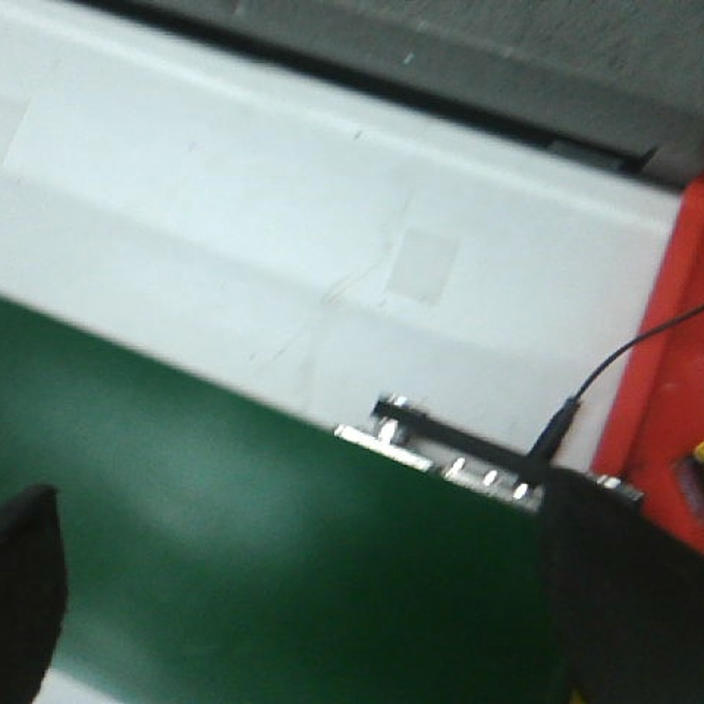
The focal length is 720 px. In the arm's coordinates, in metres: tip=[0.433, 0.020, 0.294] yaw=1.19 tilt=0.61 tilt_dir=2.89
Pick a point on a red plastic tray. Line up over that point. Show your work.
Red plastic tray: at (669, 407)
Spot straight below the gripper: (353, 521)
Error right in the picture ≈ 0.157 m
Error up in the picture ≈ 0.053 m
Picture right, in the arm's axes = (cos(yaw), sin(yaw)) = (cos(1.19), sin(1.19)) = (0.372, 0.928)
Picture up, in the arm's axes = (-sin(yaw), cos(yaw)) = (-0.928, 0.372)
Move = error right × picture right + error up × picture up = 0.157 × (0.372, 0.928) + 0.053 × (-0.928, 0.372) = (0.009, 0.165) m
New position = tip + move = (0.433, 0.020) + (0.009, 0.165) = (0.442, 0.185) m
Distance to move = √(0.009² + 0.165²) = 0.165 m
Already lined up (within 0.02 m)? 0.165 ≥ 0.02, so no
